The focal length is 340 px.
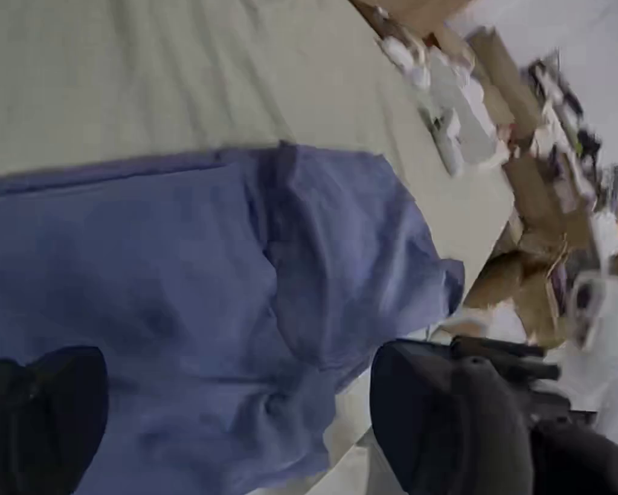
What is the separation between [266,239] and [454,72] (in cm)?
73.2

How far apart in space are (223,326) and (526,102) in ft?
5.84

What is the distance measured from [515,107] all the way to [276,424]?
5.693ft

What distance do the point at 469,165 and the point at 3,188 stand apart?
74.6 centimetres

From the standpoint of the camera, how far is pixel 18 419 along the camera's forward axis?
0.182ft

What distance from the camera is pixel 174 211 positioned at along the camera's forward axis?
166 millimetres

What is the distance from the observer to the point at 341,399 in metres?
0.23

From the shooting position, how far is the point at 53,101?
0.14 meters

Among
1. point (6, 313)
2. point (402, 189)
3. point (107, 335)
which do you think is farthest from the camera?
point (402, 189)

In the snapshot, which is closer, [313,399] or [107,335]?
[107,335]

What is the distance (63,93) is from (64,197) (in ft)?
0.23

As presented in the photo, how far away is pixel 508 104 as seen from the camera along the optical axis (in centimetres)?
138.8

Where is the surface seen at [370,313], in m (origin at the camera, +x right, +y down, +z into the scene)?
(0.040, 0.043, 0.218)

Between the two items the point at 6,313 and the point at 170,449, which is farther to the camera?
the point at 170,449

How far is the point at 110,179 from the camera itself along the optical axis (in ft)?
0.49

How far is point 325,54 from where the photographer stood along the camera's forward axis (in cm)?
37.7

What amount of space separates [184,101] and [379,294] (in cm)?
18.2

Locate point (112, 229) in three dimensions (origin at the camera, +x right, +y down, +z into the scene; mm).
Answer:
(-90, -7, 140)

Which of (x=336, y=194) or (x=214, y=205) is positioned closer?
(x=214, y=205)

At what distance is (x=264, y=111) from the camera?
256 millimetres

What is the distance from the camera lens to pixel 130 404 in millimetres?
126

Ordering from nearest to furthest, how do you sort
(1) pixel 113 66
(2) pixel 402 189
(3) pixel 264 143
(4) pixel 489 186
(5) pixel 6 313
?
(5) pixel 6 313 → (1) pixel 113 66 → (3) pixel 264 143 → (2) pixel 402 189 → (4) pixel 489 186

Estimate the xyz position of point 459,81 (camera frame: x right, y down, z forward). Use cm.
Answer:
(36.2, -36.0, 69.0)
